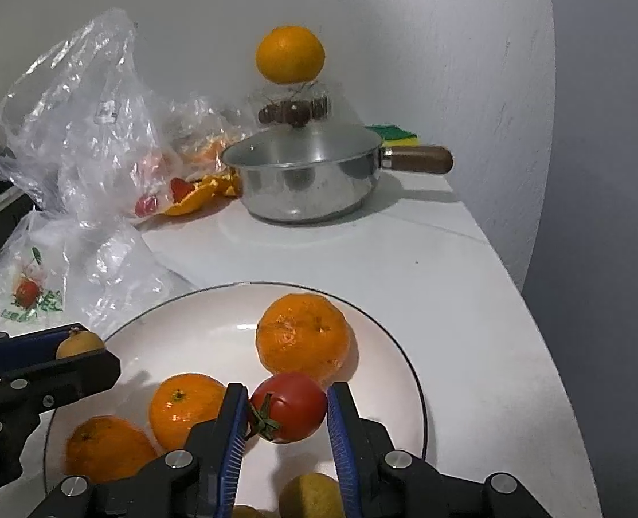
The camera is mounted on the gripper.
Query: Is the surface at (104, 257) in excess of 100 mm from the lens?
[a] Yes
[b] No
Result: a
Query: Tell me the distance from the camera to the surface at (564, 124).
[a] 153 mm
[b] 333 mm
Result: b
Query: Distance from camera: which is greater, the surface at (306, 257) or the surface at (317, 14)?
[a] the surface at (317, 14)
[b] the surface at (306, 257)
Result: a
Query: From the camera, how far is the surface at (104, 277)?
[a] 463 mm
[b] 213 mm
Result: b
Query: Is the separation between the surface at (485, 263) and the camera under 110 mm?
[a] No
[b] Yes
Result: a
